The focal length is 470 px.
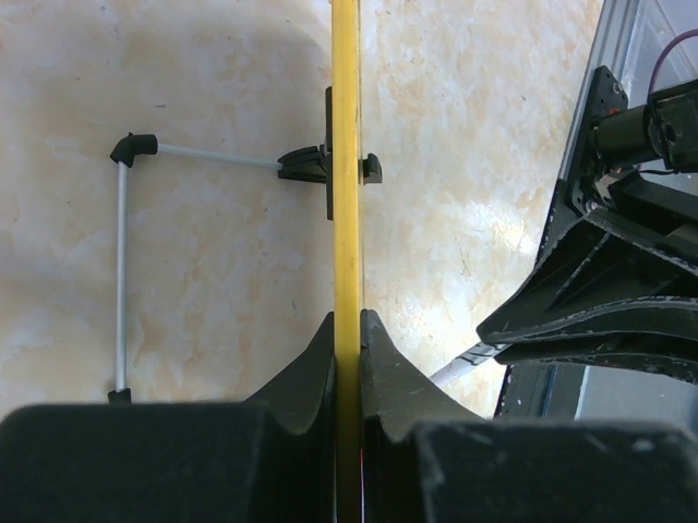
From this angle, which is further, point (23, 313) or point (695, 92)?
point (695, 92)

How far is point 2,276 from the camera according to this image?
8.71 inches

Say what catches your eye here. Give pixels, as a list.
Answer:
- thin wire stand [120, 272]

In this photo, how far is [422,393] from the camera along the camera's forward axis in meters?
0.083

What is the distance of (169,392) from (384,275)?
6.75 inches

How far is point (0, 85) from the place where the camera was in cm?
22.4

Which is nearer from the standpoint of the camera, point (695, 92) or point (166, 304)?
point (166, 304)

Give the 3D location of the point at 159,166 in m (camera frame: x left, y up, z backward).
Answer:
(0.107, 0.054, -0.266)

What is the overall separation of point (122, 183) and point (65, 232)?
0.126ft

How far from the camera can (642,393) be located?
0.588 metres

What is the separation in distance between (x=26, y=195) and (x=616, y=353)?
0.286m

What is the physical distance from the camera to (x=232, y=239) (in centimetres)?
28.9

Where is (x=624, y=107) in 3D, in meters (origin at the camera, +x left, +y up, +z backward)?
(-0.347, 0.195, -0.587)

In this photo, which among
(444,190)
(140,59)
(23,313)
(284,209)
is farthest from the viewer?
(444,190)

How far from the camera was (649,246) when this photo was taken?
0.624 feet

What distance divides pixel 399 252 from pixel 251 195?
0.128m

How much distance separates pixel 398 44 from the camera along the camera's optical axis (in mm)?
379

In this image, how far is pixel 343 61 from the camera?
0.313ft
